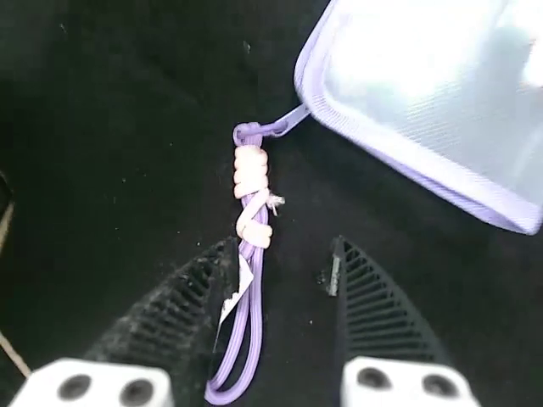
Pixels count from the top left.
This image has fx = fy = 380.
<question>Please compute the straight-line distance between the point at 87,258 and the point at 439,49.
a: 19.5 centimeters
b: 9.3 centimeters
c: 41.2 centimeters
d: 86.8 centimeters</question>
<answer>a</answer>
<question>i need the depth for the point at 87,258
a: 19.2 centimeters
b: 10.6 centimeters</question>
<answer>a</answer>
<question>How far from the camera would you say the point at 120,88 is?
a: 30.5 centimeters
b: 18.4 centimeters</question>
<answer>b</answer>
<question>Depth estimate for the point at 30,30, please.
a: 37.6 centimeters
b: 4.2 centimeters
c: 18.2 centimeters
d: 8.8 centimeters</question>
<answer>c</answer>
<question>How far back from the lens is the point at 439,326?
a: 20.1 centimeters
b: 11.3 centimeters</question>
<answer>a</answer>
